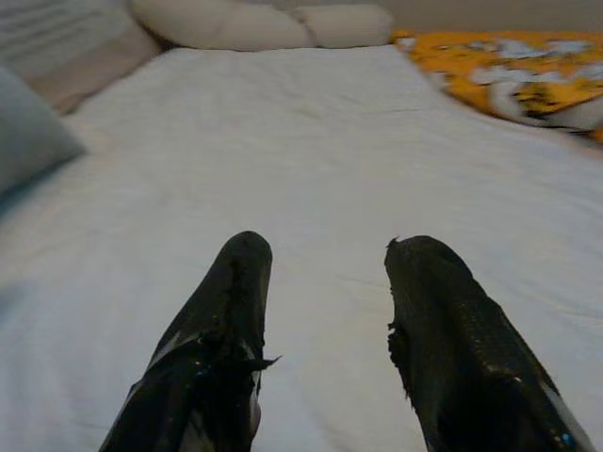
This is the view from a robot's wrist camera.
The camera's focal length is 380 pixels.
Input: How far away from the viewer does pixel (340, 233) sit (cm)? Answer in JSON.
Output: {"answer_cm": 41.8}
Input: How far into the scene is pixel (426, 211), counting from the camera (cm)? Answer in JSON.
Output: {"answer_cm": 45.1}
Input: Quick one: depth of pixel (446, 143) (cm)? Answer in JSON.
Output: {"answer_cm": 60.0}
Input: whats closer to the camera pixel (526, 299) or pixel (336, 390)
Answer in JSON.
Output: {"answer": "pixel (336, 390)"}
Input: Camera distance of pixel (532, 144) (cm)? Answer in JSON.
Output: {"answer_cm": 59.1}
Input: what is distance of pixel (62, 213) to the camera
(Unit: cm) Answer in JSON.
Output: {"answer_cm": 44.7}
